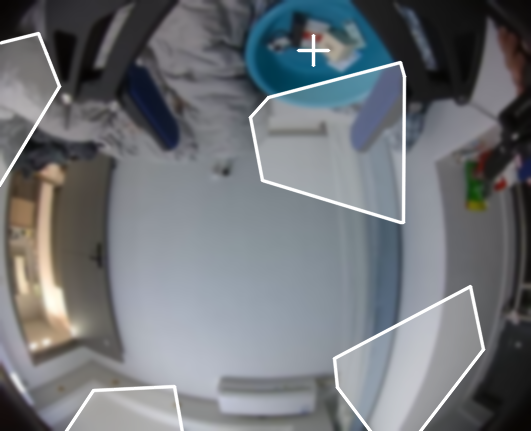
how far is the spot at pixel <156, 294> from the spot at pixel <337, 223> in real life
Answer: About 157 cm
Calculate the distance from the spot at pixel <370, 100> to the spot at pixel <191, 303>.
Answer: About 167 cm
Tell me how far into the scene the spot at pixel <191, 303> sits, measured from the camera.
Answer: About 140 cm
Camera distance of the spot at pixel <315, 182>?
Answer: About 152 cm
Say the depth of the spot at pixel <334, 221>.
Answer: About 148 cm
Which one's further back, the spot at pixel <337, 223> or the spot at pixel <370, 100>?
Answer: The spot at pixel <337, 223>
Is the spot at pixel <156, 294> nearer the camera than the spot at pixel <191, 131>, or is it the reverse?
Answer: The spot at pixel <191, 131>
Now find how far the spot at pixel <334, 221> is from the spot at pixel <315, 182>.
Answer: About 34 cm
